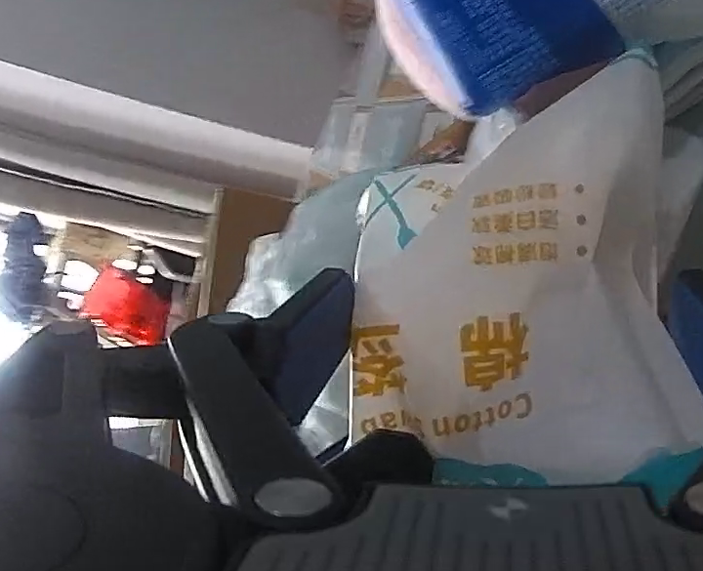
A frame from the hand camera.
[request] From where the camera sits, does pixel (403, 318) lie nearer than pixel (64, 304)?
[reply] Yes
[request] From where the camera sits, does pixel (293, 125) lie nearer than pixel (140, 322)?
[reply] Yes
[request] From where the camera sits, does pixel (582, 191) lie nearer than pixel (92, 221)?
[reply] Yes
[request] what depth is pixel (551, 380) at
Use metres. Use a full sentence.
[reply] Pixel (551, 380) is at a depth of 0.12 m.
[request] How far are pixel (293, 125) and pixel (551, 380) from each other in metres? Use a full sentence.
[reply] Between pixel (293, 125) and pixel (551, 380), the distance is 1.86 m.
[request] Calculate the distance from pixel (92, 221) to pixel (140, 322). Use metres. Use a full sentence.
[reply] A string stretched from pixel (92, 221) to pixel (140, 322) would measure 0.85 m.
